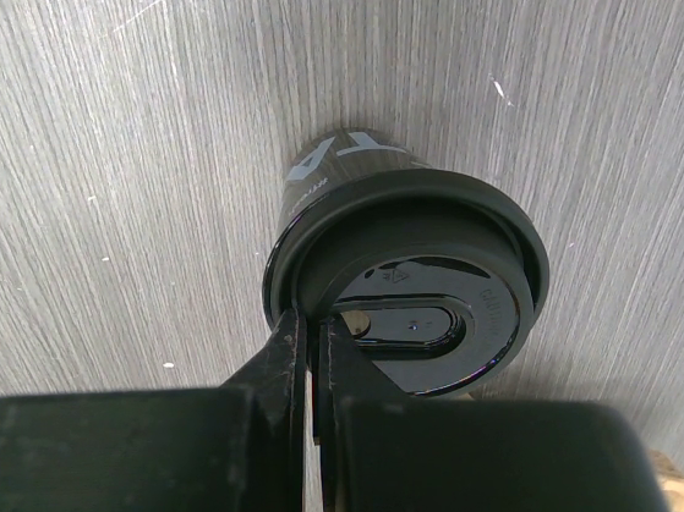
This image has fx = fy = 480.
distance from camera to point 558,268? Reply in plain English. I'd say 29.9 cm.
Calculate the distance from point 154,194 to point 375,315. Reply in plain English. Just about 14.2 cm.
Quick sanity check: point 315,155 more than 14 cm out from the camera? Yes.
